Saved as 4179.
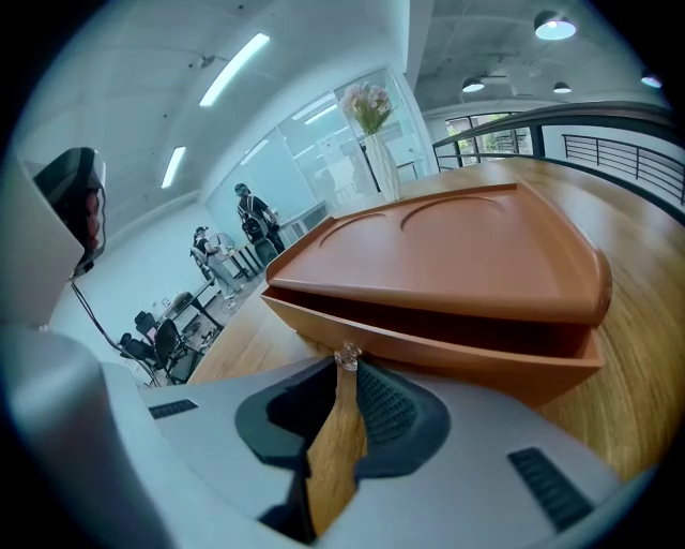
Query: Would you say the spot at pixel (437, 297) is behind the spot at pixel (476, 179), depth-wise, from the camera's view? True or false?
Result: false
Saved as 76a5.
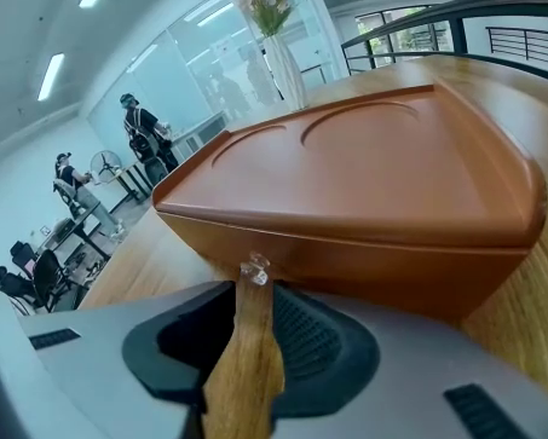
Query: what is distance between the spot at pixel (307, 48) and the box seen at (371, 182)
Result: 376.7 cm
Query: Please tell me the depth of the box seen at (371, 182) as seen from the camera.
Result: 7.1 cm
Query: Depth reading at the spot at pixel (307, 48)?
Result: 236.5 cm
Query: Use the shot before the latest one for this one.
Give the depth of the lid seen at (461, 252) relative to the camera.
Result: 7.4 cm
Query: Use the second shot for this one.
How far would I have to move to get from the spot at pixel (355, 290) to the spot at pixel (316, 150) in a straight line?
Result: 9.3 cm
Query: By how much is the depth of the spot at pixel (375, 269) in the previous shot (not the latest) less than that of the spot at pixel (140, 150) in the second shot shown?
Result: 145.3 cm
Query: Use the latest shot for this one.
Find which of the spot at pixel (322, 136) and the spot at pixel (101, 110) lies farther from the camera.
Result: the spot at pixel (101, 110)
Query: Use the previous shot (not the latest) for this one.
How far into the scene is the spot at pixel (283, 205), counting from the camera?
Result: 299.8 cm
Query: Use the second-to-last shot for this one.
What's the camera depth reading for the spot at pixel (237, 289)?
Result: 322.6 cm
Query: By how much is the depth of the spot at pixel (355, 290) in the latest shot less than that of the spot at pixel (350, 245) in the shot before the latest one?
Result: 3.4 cm
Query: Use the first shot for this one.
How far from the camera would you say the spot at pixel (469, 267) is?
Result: 6.4 cm
